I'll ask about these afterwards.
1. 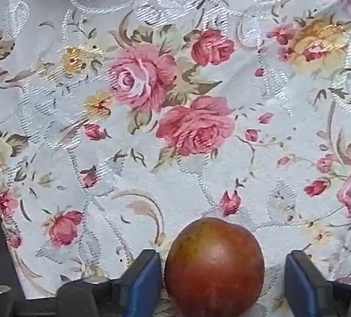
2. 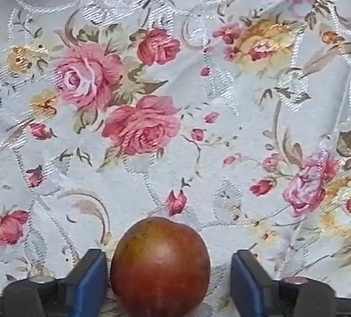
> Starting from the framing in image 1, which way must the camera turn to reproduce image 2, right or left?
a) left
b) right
b
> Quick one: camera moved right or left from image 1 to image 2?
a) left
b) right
b
